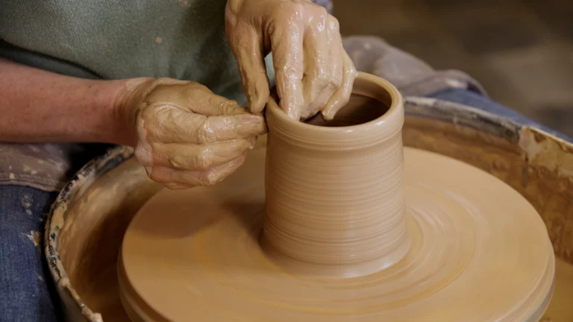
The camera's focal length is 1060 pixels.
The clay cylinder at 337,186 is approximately 0.112 metres in width.
